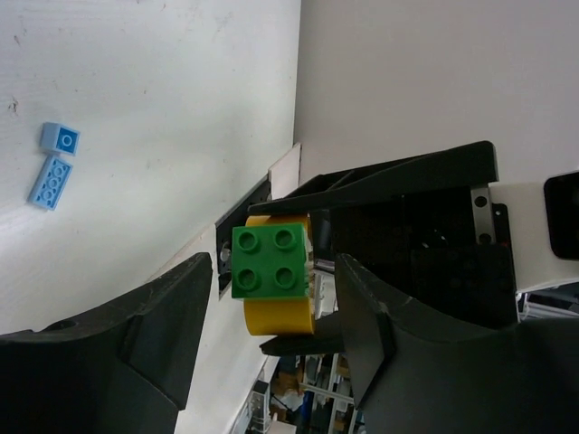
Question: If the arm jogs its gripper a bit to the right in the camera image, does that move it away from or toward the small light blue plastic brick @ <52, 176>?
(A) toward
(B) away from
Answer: B

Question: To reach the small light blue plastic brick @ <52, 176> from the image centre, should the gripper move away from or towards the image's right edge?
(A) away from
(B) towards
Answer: A

